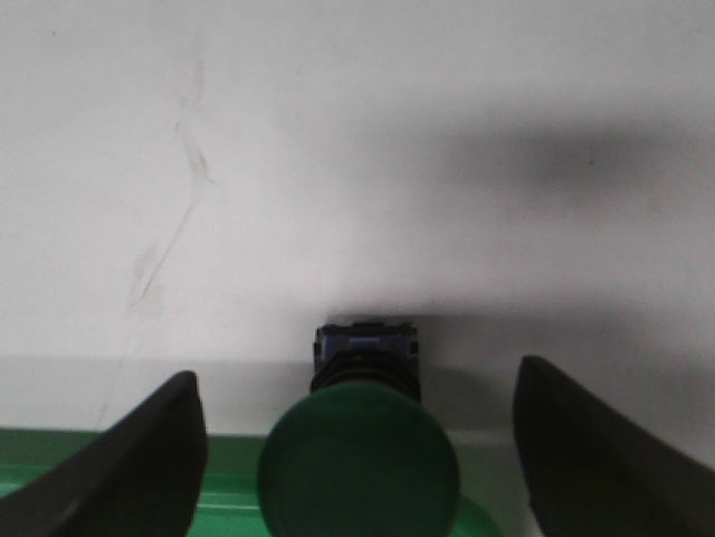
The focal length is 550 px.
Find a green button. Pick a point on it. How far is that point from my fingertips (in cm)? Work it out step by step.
Where the fingertips would meet: pixel (368, 406), depth ≈ 11.7 cm
Green button: pixel (359, 463), depth ≈ 10.1 cm
Forward = object depth − fingertip depth = 10.1 − 11.7 = -1.6 cm
Right of the fingertips ≈ -0.2 cm
Down from the fingertips ≈ 0.6 cm
Straight-line distance = √(forward² + right² + down²) = √((-1.6)² + (-0.2)² + 0.6²) = 1.7 cm
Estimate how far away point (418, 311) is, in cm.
17.6
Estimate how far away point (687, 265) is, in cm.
17.2
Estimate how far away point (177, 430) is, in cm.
9.9
